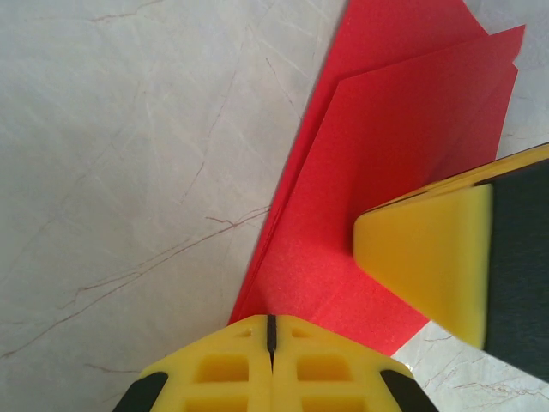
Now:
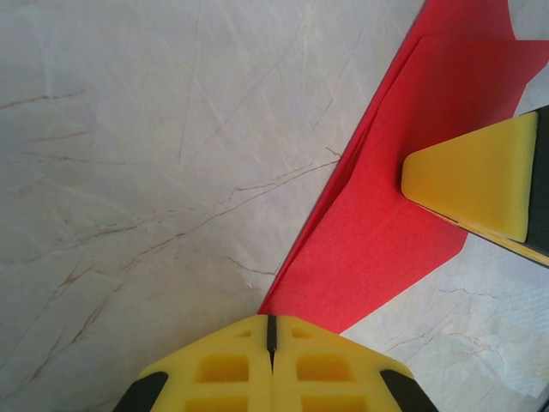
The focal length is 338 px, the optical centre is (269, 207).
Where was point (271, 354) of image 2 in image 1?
on the gripper
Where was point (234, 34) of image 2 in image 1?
[42, 125]
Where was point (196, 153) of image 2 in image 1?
[14, 262]
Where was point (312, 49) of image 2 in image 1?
[161, 115]
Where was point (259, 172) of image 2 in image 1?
[111, 265]
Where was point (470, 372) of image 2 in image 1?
out of view
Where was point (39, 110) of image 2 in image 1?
out of view
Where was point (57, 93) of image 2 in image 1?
out of view
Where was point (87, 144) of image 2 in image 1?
out of view
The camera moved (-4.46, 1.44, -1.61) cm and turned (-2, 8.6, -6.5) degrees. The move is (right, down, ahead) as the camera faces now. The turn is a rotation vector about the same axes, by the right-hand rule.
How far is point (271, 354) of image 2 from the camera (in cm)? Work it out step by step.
Match in image 1: it moves with the camera, so can't triangulate
Depth by eye ~ 6.8 cm
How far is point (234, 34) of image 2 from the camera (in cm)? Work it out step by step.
Match in image 1: (42, 125)
Lens distortion: small
With the camera's turn undone = (42, 125) rotated by (2, -8.6, 6.5) degrees = (-30, 70)
Parallax in x = -30 - 234 = -264 px
Pixels from centre = -30 - 269 = -299 px
Depth = (focal length * move right - pixels from centre * move ahead) / parallax = (338 * (-4.46) - (-299) * (-1.61)) / (-264) = (-1507.48 - 481.39) / (-264) = -1988.87 / (-264) = 7.5 cm
